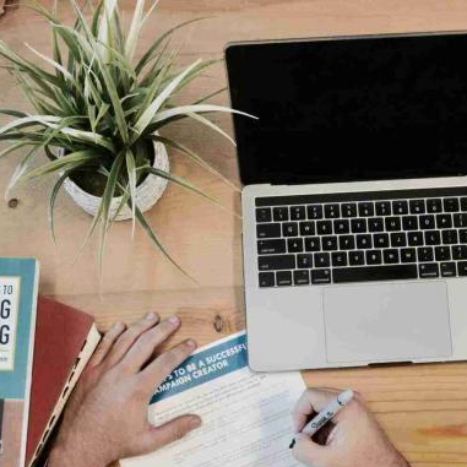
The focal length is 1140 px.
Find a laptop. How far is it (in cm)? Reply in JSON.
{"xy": [381, 196], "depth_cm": 123.2}
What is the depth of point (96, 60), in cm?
110.4
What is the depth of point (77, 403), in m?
1.208
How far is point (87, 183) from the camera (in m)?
1.196
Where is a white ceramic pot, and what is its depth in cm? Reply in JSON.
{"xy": [141, 190], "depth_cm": 119.5}
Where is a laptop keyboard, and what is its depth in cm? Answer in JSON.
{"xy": [380, 237], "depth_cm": 122.7}
